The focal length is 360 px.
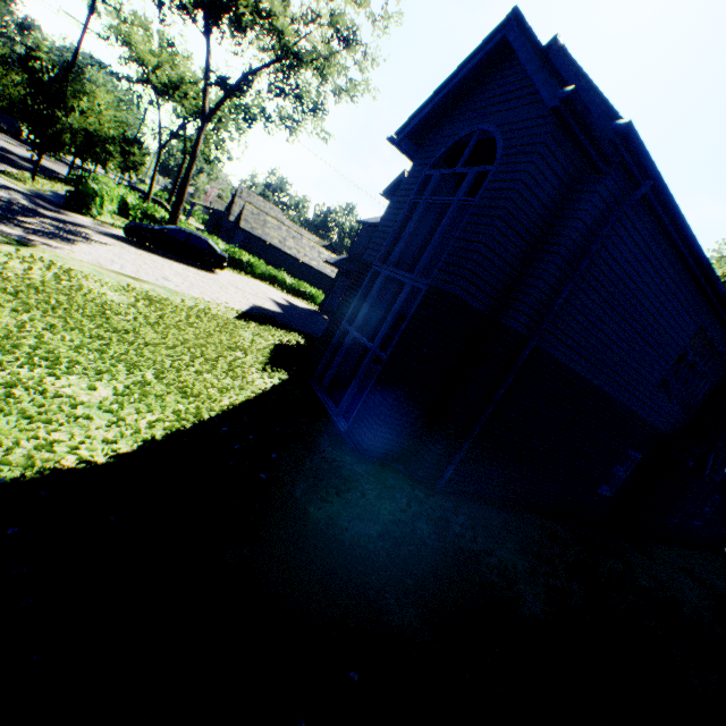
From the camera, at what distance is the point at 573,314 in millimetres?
7266

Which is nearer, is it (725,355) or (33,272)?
(33,272)

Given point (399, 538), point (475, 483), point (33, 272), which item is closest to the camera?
point (399, 538)

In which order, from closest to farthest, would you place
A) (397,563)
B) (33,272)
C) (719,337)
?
(397,563), (33,272), (719,337)

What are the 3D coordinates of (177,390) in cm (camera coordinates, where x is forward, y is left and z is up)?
(686, 350, -52)

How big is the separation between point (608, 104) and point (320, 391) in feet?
25.7

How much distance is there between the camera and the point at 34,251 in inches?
430

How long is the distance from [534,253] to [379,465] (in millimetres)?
5037

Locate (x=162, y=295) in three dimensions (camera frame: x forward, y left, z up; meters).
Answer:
(12.47, 6.88, 2.32)

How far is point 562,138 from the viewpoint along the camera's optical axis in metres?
6.17

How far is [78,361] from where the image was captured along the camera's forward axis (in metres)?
6.43

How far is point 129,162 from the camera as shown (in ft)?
152

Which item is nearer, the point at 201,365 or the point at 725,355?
the point at 201,365

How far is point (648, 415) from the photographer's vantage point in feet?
34.0

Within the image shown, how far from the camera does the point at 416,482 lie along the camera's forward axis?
283 inches

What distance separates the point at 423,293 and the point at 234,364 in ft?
16.5

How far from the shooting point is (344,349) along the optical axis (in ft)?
29.9

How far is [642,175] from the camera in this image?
613cm

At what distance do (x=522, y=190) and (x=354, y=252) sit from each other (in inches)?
777

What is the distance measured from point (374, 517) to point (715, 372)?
40.2 ft

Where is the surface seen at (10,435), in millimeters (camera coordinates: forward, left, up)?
(4426, 4294, -878)

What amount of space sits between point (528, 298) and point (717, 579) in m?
14.9

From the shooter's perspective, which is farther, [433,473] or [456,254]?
[433,473]
